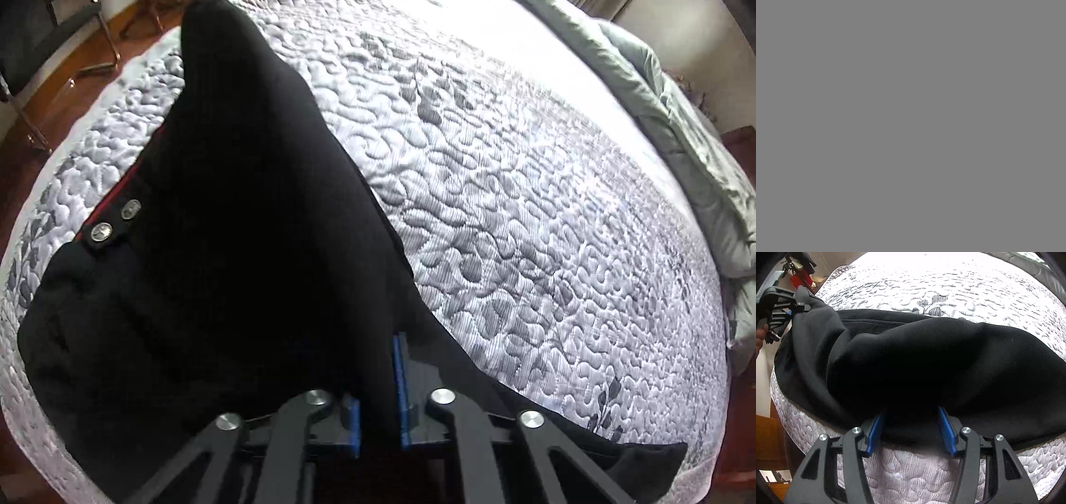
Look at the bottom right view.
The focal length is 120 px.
Question: What's the range from the camera to the spot at 872,409?
Answer: approximately 11.9 cm

Question: What distance is the spot at 881,306 from the camera at?
Answer: approximately 17.1 cm

Question: Need to know the nearer one: the spot at 971,388 or the bed at 940,290.
Answer: the spot at 971,388

Question: depth from camera for the pants at 930,368
Answer: approximately 10.3 cm

Question: How far is the spot at 921,404 from where the picture was taken?
Answer: approximately 11.6 cm

Question: What's the depth of the spot at 912,292 in this frame?
Answer: approximately 17.3 cm

Question: From where the camera stands, is the spot at 816,346 or the spot at 946,428 closer?
Answer: the spot at 946,428

Question: What's the as-the-crow-flies distance from the pants at 930,368 to the spot at 912,292?
Answer: approximately 16.3 cm

